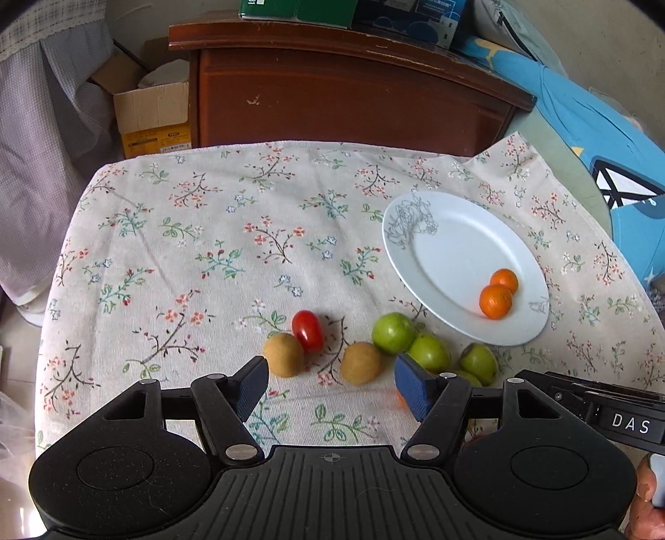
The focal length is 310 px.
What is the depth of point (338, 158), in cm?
35.9
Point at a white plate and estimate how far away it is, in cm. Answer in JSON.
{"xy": [447, 246], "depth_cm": 31.0}
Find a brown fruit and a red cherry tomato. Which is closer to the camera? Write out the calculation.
Brown fruit: at (282, 351), depth ≈ 18.8 cm
Red cherry tomato: at (306, 327), depth ≈ 20.8 cm
Depths: 18.8 < 20.8
Closer: brown fruit
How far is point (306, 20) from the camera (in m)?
0.224
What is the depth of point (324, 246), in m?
0.275
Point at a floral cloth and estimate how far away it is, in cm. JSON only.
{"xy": [192, 256], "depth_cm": 24.1}
